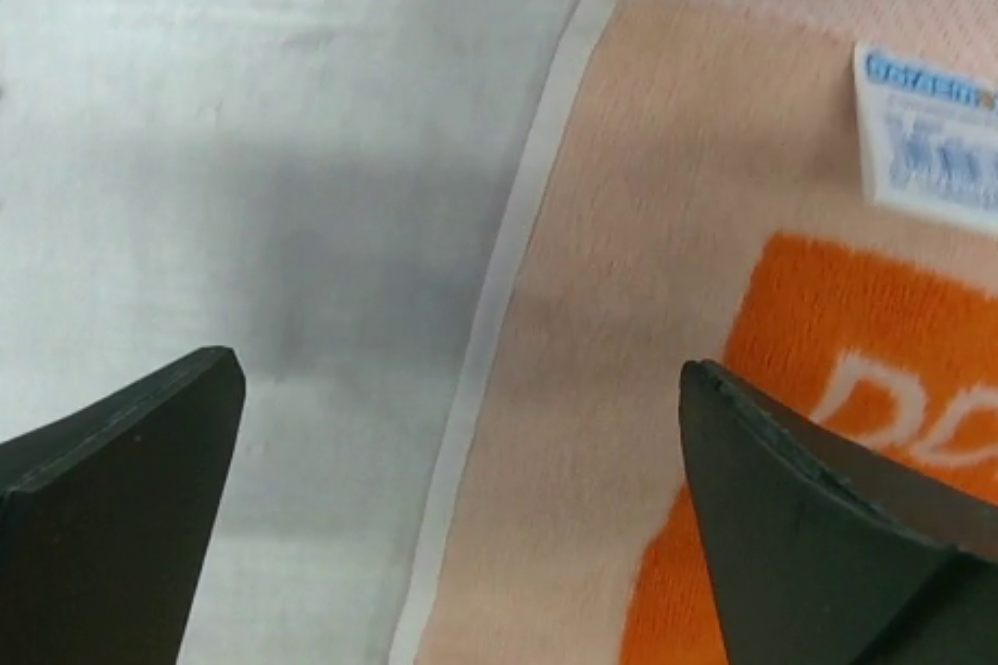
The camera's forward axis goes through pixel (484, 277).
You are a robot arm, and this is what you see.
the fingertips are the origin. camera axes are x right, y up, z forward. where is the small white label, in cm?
[9.5, 4.0, 1.5]
